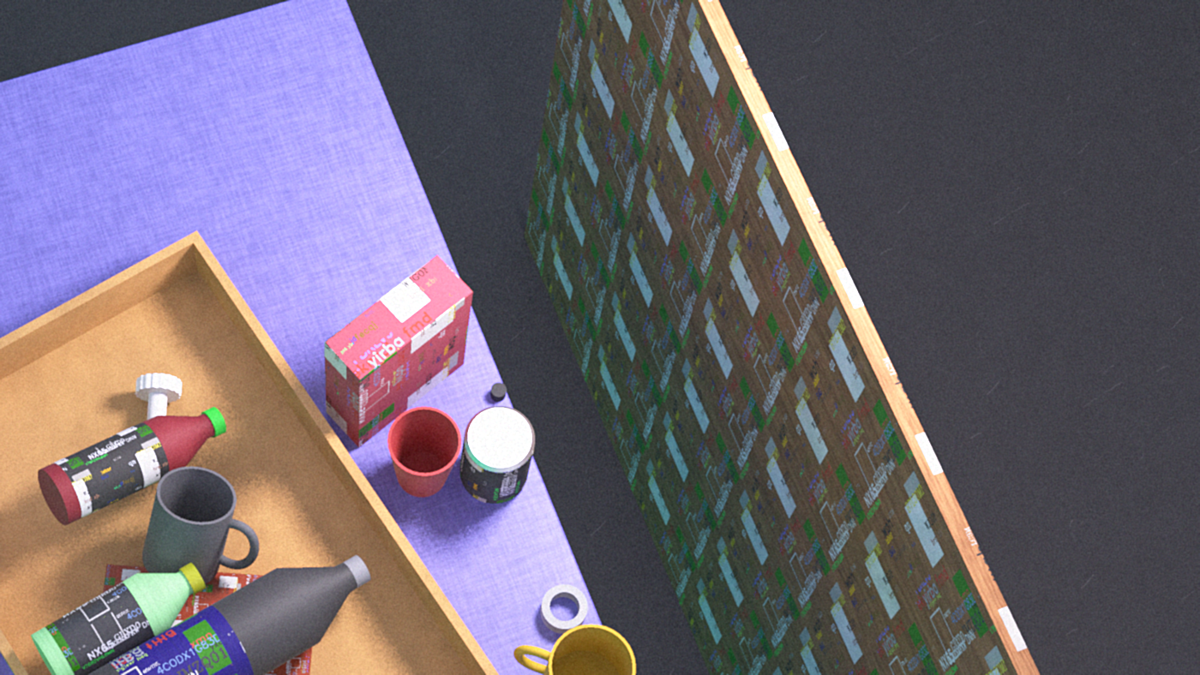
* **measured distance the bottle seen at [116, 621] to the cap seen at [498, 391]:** 0.49 m
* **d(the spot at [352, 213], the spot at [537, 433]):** 0.96 m
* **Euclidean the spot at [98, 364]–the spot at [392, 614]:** 0.42 m
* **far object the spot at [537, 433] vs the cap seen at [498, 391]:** the spot at [537, 433]
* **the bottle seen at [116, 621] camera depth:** 2.19 m
